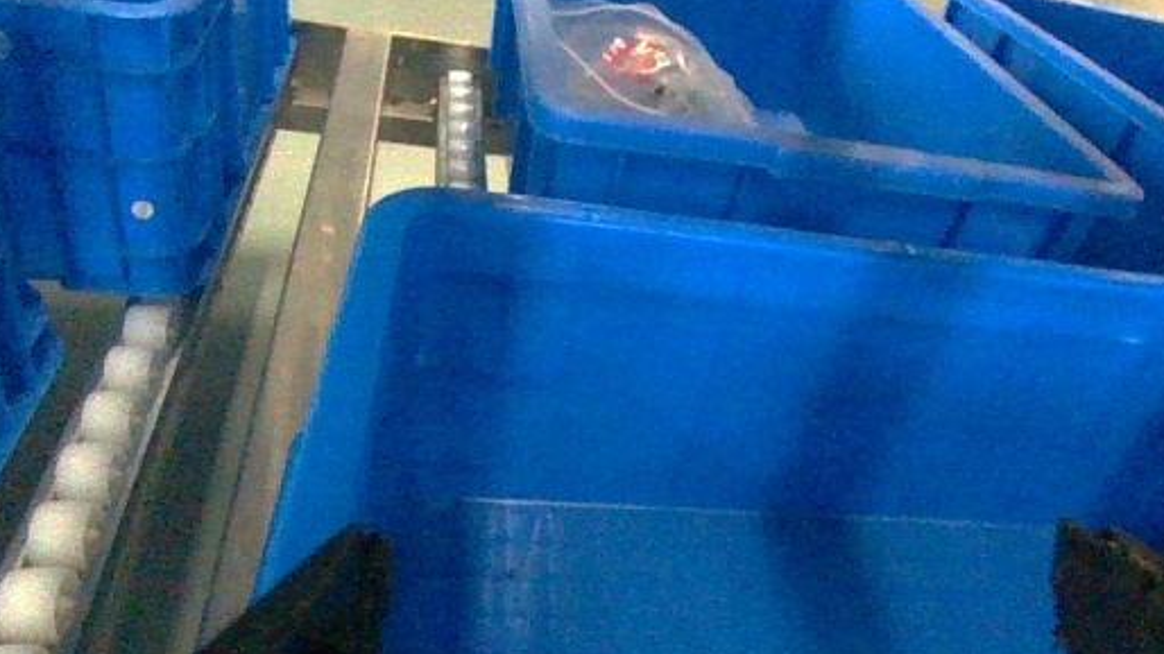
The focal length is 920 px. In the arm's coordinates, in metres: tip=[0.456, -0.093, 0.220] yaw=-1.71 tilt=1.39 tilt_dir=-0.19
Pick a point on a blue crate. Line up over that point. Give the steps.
Blue crate: at (116, 28)
Going straight down, the gripper lands: below the picture
Error right in the picture ≈ -0.222 m
Error up in the picture ≈ 0.348 m
Picture right, in the arm's axes = (cos(yaw), sin(yaw)) = (cos(-1.71), sin(-1.71)) = (-0.139, -0.990)
Picture up, in the arm's axes = (-sin(yaw), cos(yaw)) = (0.990, -0.139)
Move = error right × picture right + error up × picture up = -0.222 × (-0.139, -0.990) + 0.348 × (0.990, -0.139) = (0.375, 0.171) m
Goal = tip + move = (0.456, -0.093) + (0.375, 0.171) = (0.831, 0.078) m
Distance to move = √(0.375² + 0.171²) = 0.412 m
Lined up to begin with (within 0.02 m)? 0.412 ≥ 0.02, so no
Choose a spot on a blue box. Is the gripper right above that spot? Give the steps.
Blue box: at (719, 487)
Going straight down, the gripper lands: below the picture
Error right in the picture ≈ 0.082 m
Error up in the picture ≈ 0.230 m
Picture right, in the arm's axes = (cos(yaw), sin(yaw)) = (cos(-1.71), sin(-1.71)) = (-0.139, -0.990)
Picture up, in the arm's axes = (-sin(yaw), cos(yaw)) = (0.990, -0.139)
Move = error right × picture right + error up × picture up = 0.082 × (-0.139, -0.990) + 0.230 × (0.990, -0.139) = (0.216, -0.113) m
Goal = tip + move = (0.456, -0.093) + (0.216, -0.113) = (0.672, -0.206) m
Distance to move = √(0.216² + (-0.113)²) = 0.244 m
Lined up (within 0.02 m)? 0.244 ≥ 0.02, so no
